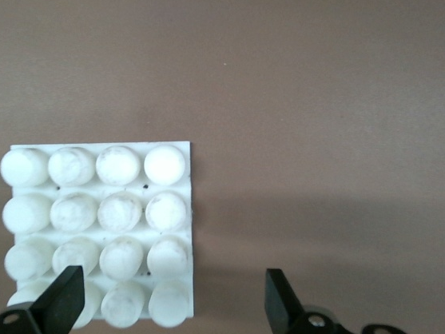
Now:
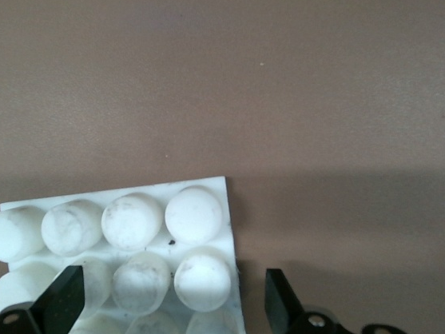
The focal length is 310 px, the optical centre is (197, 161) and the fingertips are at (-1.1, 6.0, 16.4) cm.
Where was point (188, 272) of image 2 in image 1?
[157, 203]
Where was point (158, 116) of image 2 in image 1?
[145, 92]
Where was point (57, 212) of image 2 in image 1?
[62, 152]
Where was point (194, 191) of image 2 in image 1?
[167, 147]
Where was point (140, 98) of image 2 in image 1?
[133, 77]
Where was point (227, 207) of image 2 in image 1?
[189, 164]
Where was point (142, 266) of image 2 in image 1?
[123, 197]
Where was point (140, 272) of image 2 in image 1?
[121, 201]
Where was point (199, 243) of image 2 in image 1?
[166, 184]
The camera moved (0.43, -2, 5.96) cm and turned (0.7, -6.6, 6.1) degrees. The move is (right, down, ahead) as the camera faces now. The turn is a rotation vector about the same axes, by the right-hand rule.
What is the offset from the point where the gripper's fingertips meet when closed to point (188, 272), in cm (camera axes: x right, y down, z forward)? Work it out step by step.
In image 1: (157, 203)
Lens distortion: small
Without the rotation = (157, 203) rotated by (-0.7, 6.6, -6.1) degrees = (198, 209)
Disparity in y = 209 - 272 = -63 px
Pixels from centre = 209 - 161 = 48 px
Depth = (focal length * move down - pixels from centre * move ahead) / disparity = (310 * (-2) - 48 * 5.96) / (-63) = (-620 - 286.08) / (-63) = -906.08 / (-63) = 14.4 cm
Right of the camera = (x - centre x) * depth / focal length = (188 - 197) * 14.4 / 310 = -0.4 cm
Down from the camera = (y - centre y) * depth / focal length = (272 - 161) * 14.4 / 310 = 5.2 cm
From the fingertips = (right, down, depth) - fingertips = (-0.4, 5.2, 14.4) - (-1.1, 6.0, 16.4) = (0.7, -0.8, -2.0) cm
Between the fingers? maybe
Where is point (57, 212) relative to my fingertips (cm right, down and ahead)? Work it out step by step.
In image 1: (62, 152)
Lens distortion: small
Without the rotation = (62, 152) rotated by (-0.7, 6.6, -6.1) degrees = (103, 168)
Disparity in x = 103 - 57 = 46 px
Pixels from centre = 103 - 197 = -94 px
Depth = (focal length * move right - pixels from centre * move ahead) / disparity = (310 * 0.43 - (-94) * 5.96) / 46 = (133.3 - (-560.24)) / 46 = 693.54 / 46 = 15.1 cm
Right of the camera = (x - centre x) * depth / focal length = (57 - 197) * 15.1 / 310 = -6.8 cm
Down from the camera = (y - centre y) * depth / focal length = (212 - 161) * 15.1 / 310 = 2.5 cm
From the fingertips = (right, down, depth) - fingertips = (-6.8, 2.5, 15.1) - (-1.1, 6.0, 16.4) = (-5.7, -3.5, -1.3) cm
Between the fingers? no
